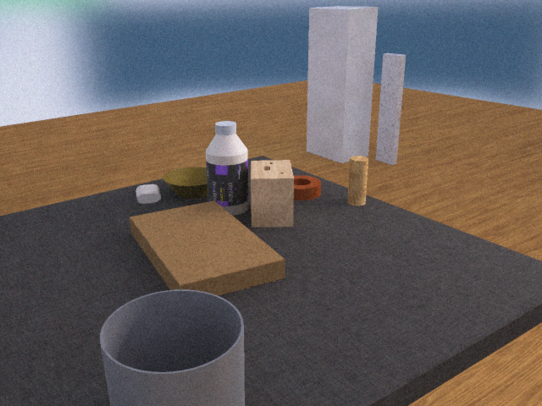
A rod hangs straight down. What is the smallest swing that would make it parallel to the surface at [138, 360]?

1°.

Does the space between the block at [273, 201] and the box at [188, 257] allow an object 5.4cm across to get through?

No.

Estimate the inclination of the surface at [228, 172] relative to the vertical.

0°.

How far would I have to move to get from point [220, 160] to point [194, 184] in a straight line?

15.6cm.

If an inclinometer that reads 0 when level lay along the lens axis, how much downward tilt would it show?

22°.

